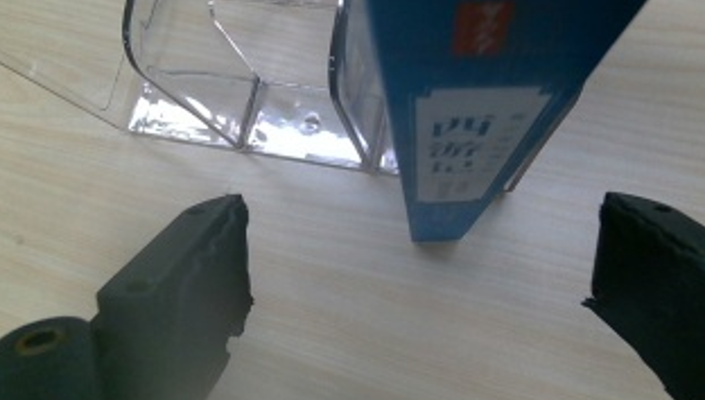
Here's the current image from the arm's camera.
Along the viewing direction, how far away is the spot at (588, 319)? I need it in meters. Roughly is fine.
Approximately 0.25 meters.
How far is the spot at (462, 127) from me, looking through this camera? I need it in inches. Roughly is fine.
Approximately 3 inches.
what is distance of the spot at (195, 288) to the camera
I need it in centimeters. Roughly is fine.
Approximately 8 centimeters.
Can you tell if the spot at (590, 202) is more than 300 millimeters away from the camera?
No.
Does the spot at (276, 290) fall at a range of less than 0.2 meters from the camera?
No.
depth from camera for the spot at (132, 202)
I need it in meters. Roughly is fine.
Approximately 0.30 meters.
